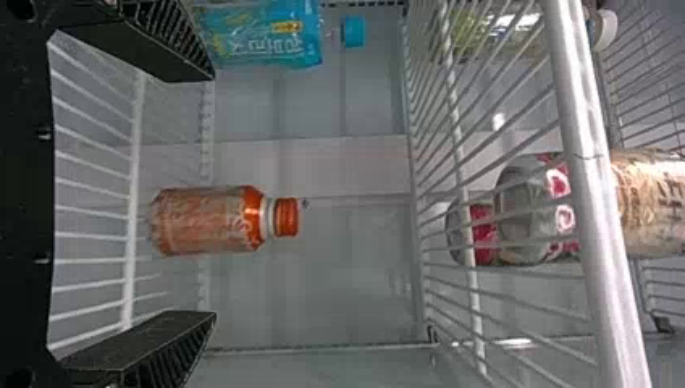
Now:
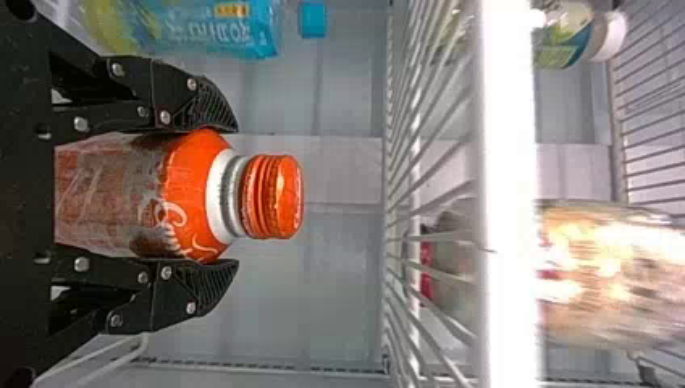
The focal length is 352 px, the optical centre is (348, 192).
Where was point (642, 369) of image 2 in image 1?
[657, 319]
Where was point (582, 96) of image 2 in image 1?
hidden
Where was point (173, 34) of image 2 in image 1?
[234, 50]
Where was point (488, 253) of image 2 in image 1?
[584, 160]
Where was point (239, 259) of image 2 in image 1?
[285, 253]
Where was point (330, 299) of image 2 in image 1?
[372, 283]
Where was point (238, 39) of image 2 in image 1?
[291, 51]
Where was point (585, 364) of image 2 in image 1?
hidden
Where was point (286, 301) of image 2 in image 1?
[332, 288]
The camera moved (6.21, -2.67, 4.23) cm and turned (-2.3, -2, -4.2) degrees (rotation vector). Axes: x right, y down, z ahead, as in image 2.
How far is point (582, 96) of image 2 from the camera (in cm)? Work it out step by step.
In image 1: hidden, so can't triangulate
Depth ≈ 46.7 cm
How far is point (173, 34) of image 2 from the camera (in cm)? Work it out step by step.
In image 1: (234, 50)
Lens distortion: small
Without the rotation = (234, 50) rotated by (2.3, 2, 4.2) degrees = (257, 27)
Parallax in x = 257 - 173 = 84 px
Pixels from centre = 257 - 348 = -91 px
Depth = (focal length × move right - pixels from centre × move ahead) / parallax = (352 × 6.21 - (-91) × 4.23) / 84 = (2185.92 - (-384.93)) / 84 = 2570.85 / 84 = 30.6 cm
